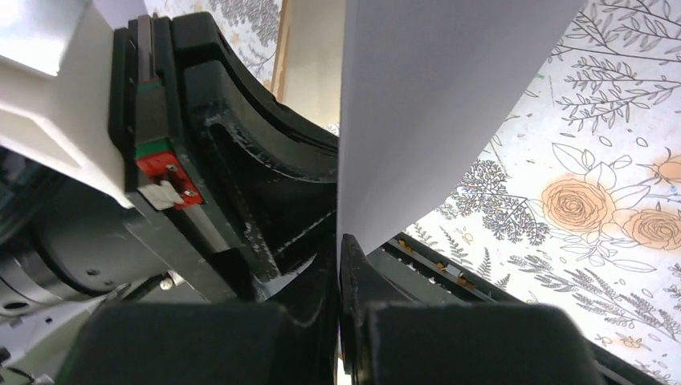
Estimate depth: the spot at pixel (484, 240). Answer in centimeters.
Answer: 28.7 cm
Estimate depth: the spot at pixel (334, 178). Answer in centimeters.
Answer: 13.2 cm
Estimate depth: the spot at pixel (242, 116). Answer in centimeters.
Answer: 9.1 cm
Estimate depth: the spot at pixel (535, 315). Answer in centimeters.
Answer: 3.3 cm
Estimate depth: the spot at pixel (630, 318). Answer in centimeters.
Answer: 23.1 cm
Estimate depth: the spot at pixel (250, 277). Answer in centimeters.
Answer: 14.3 cm
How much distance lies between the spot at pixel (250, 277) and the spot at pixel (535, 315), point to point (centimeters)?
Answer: 12.6 cm
